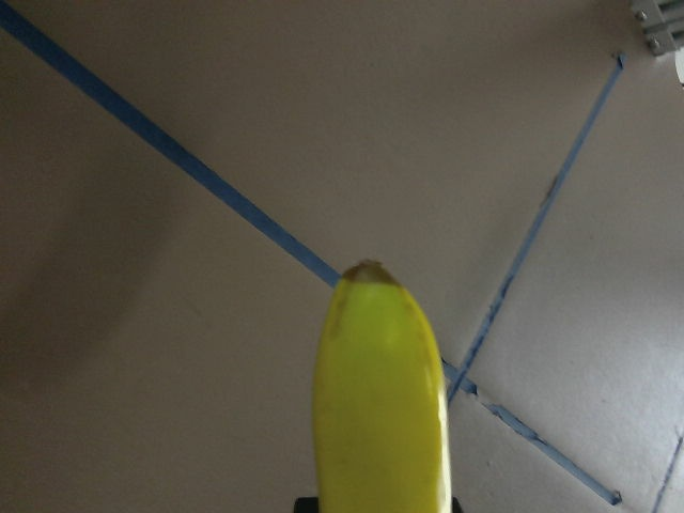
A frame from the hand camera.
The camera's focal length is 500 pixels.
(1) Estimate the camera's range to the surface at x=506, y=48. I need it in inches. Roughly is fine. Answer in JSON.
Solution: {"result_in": 15}
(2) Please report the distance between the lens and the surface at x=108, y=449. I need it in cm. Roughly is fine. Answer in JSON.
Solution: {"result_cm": 27}
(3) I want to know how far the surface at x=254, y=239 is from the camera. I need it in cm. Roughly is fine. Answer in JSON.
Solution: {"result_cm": 30}
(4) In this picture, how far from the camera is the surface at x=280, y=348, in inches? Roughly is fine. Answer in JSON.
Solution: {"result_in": 12}
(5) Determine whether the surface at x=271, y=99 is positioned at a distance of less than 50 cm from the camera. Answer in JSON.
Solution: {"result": true}
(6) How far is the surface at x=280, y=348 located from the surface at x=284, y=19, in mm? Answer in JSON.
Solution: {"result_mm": 197}
